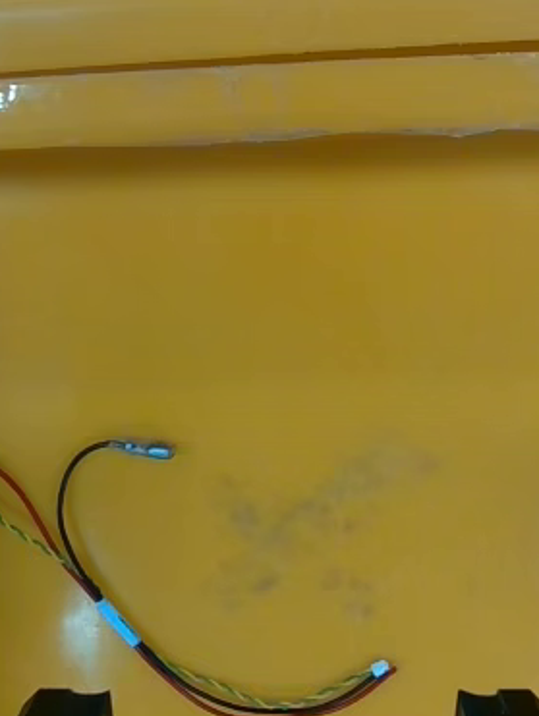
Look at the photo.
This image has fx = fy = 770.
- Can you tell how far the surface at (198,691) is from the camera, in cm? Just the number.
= 29.7
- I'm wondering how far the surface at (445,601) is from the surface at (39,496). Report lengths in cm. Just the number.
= 15.0
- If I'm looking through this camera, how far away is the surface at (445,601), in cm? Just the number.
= 27.6
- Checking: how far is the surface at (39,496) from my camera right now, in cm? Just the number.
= 27.5
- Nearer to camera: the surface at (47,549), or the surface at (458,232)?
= surface at (458,232)
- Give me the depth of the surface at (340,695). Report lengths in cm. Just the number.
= 29.2
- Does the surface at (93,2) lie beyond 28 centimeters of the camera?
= nope
